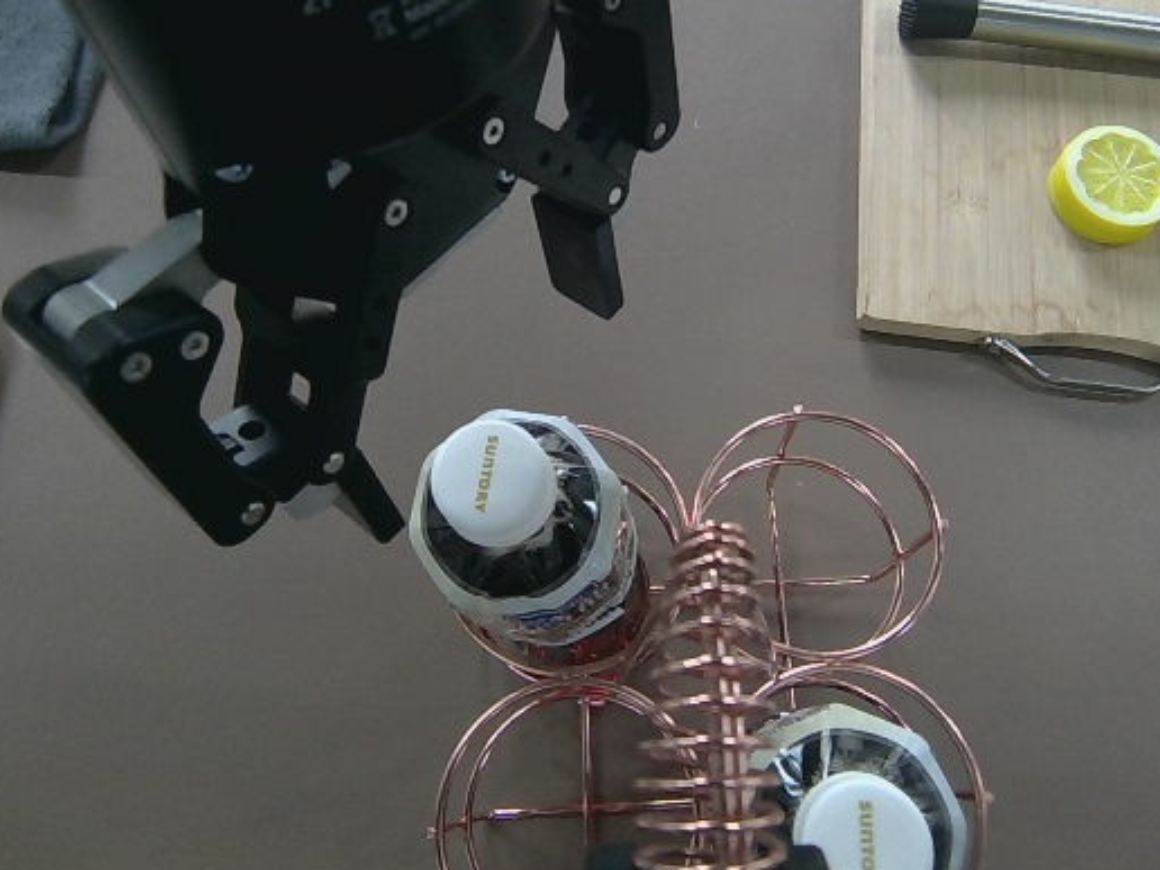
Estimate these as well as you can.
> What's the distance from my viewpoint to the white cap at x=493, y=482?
30.0 centimeters.
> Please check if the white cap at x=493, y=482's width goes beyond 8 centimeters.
No.
